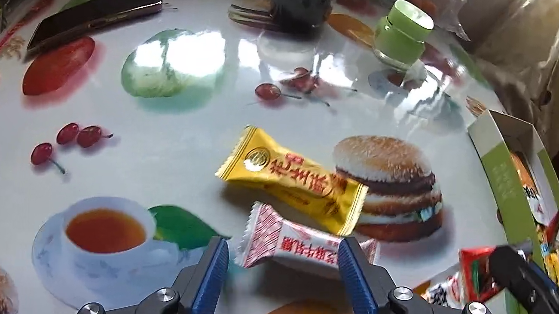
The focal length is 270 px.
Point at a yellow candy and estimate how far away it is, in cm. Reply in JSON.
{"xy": [291, 184], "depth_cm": 13.6}
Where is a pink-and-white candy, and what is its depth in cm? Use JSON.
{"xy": [279, 239], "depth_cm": 11.8}
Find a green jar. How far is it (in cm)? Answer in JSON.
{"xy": [400, 33], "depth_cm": 21.8}
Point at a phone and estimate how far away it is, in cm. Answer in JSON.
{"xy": [94, 16], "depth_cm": 18.7}
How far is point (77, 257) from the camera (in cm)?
10.8
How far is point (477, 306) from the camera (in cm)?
6.1
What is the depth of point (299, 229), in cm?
12.1
